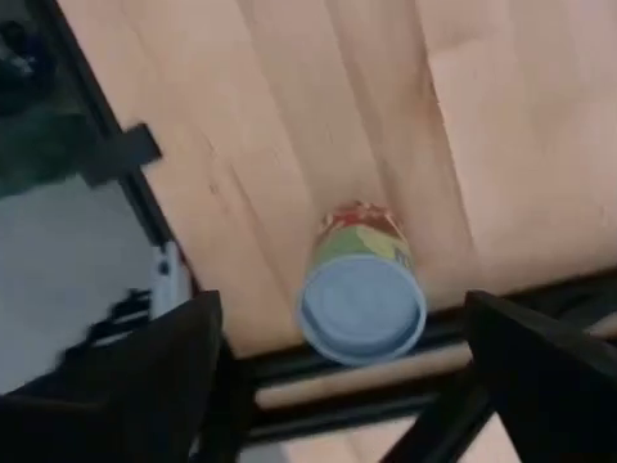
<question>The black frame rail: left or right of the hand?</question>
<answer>Right.</answer>
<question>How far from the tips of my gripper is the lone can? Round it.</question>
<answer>0.12 m.</answer>
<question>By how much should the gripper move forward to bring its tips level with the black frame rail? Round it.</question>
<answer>0.15 m.</answer>
